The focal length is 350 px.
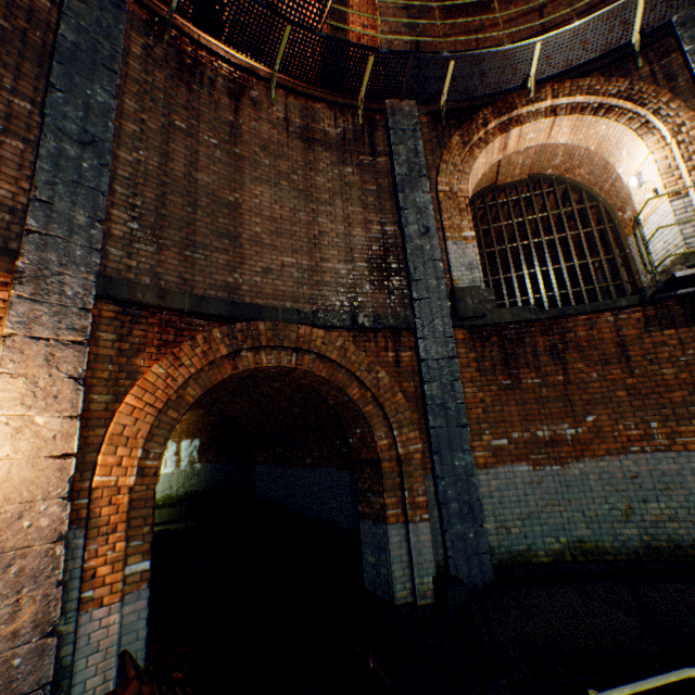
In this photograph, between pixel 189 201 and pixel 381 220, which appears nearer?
pixel 189 201

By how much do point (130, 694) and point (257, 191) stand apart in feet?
22.0

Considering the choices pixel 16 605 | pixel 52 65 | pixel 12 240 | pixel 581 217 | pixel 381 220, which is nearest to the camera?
pixel 16 605

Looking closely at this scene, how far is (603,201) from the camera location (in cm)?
910

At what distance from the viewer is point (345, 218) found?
671 cm

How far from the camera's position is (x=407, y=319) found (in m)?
6.32

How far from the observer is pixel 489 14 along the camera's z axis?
26.0 feet

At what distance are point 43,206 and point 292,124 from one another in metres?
4.76

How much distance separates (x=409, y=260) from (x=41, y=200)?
209 inches

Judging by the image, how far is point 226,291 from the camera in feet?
17.3

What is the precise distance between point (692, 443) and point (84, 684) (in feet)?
27.1

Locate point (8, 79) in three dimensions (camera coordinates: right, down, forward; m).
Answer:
(-3.82, -3.01, 3.91)

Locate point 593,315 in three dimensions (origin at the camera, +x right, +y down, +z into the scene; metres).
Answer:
(4.41, -0.57, 6.23)

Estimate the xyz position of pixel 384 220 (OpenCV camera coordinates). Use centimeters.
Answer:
(75, -252, 693)

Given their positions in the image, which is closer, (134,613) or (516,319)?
(134,613)

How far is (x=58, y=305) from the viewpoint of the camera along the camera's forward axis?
3.67 meters

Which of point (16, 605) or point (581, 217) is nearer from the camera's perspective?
point (16, 605)

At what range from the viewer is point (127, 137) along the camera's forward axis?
4859 mm

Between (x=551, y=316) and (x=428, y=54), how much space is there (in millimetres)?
5481

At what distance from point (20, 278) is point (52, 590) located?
2.98m

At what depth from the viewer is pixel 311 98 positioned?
7164mm

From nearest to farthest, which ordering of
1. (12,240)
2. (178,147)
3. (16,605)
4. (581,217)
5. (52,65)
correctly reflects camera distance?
(16,605), (12,240), (52,65), (178,147), (581,217)

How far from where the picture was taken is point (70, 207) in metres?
3.95
